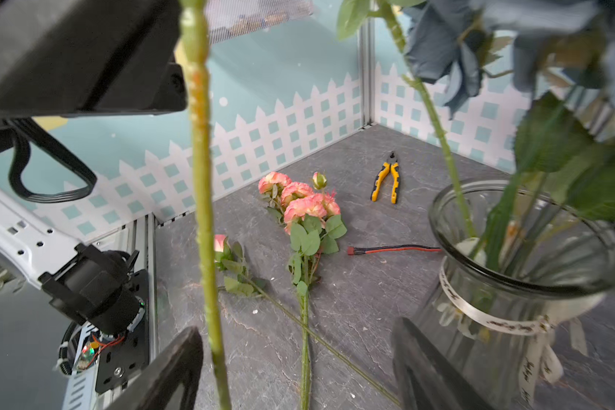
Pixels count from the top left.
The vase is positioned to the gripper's right.
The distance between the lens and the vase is 145 mm.
